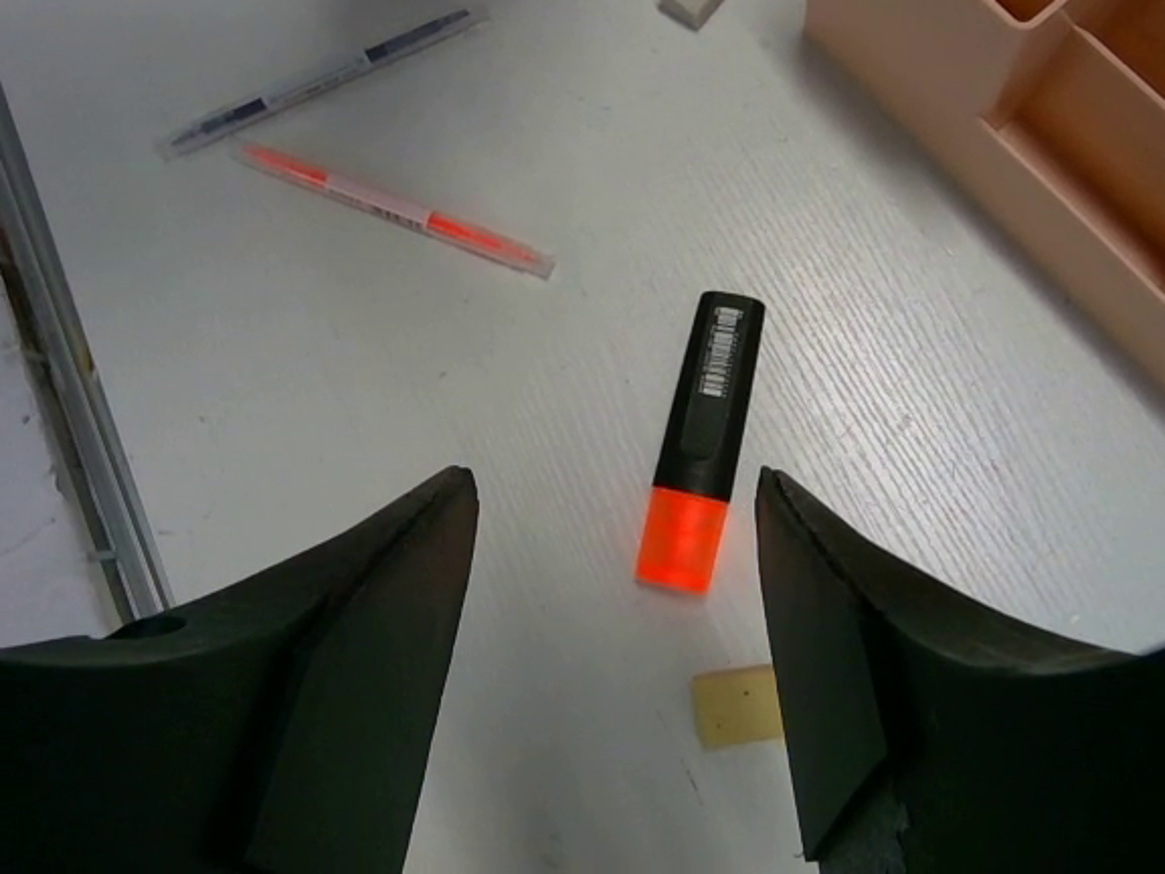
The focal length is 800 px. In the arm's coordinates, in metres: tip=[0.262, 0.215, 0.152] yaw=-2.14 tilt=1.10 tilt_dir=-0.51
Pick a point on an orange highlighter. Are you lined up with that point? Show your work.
Orange highlighter: pixel (694, 478)
Spot straight below the gripper: (674, 522)
Gap right in the picture ≈ 0.007 m
Gap up in the picture ≈ 0.015 m
Picture right, in the arm's axes = (cos(yaw), sin(yaw)) = (cos(-2.14), sin(-2.14)) = (-0.539, -0.842)
Picture up, in the arm's axes = (-sin(yaw), cos(yaw)) = (0.842, -0.539)
Move = gap right · picture right + gap up · picture up = 0.007 · (-0.539, -0.842) + 0.015 · (0.842, -0.539) = (0.009, -0.014) m
New position = tip + move = (0.262, 0.215) + (0.009, -0.014) = (0.271, 0.201) m
Length of the move = √(0.009² + (-0.014)²) = 0.017 m
Lined up (within 0.02 m)? 0.017 < 0.02, so yes
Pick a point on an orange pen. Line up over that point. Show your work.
Orange pen: pixel (312, 177)
Spot straight below the gripper: (674, 522)
Gap right in the picture ≈ -0.150 m
Gap up in the picture ≈ 0.142 m
Picture right, in the arm's axes = (cos(yaw), sin(yaw)) = (cos(-2.14), sin(-2.14)) = (-0.539, -0.842)
Picture up, in the arm's axes = (-sin(yaw), cos(yaw)) = (0.842, -0.539)
Move = gap right · picture right + gap up · picture up = -0.150 · (-0.539, -0.842) + 0.142 · (0.842, -0.539) = (0.200, 0.050) m
New position = tip + move = (0.262, 0.215) + (0.200, 0.050) = (0.462, 0.265) m
Length of the move = √(0.200² + 0.050²) = 0.206 m
Lined up before the move (within 0.02 m)? 0.206 ≥ 0.02, so no
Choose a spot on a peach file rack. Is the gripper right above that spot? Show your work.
Peach file rack: pixel (1089, 55)
Spot straight below the gripper: (674, 522)
Gap right in the picture ≈ 0.128 m
Gap up in the picture ≈ 0.134 m
Picture right, in the arm's axes = (cos(yaw), sin(yaw)) = (cos(-2.14), sin(-2.14)) = (-0.539, -0.842)
Picture up, in the arm's axes = (-sin(yaw), cos(yaw)) = (0.842, -0.539)
Move = gap right · picture right + gap up · picture up = 0.128 · (-0.539, -0.842) + 0.134 · (0.842, -0.539) = (0.044, -0.180) m
New position = tip + move = (0.262, 0.215) + (0.044, -0.180) = (0.306, 0.035) m
Length of the move = √(0.044² + (-0.180)²) = 0.185 m
Lined up (within 0.02 m)? 0.185 ≥ 0.02, so no
